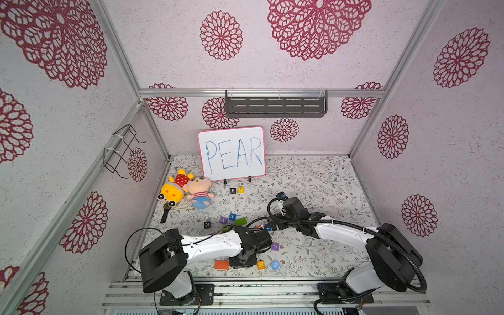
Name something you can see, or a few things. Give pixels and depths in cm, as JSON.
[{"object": "pink framed whiteboard", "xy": [233, 153], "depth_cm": 106.2}, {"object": "yellow red plush toy", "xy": [173, 192], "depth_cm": 98.4}]
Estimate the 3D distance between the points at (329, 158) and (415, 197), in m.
0.501
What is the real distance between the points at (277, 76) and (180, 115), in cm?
54.7
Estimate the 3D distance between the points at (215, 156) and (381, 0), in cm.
91.4
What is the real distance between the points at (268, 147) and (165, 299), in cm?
93.4
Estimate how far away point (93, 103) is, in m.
0.696
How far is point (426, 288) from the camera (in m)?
0.400
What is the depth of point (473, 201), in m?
0.599
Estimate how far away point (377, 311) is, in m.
0.735
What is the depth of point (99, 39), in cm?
72.8
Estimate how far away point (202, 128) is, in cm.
112.5
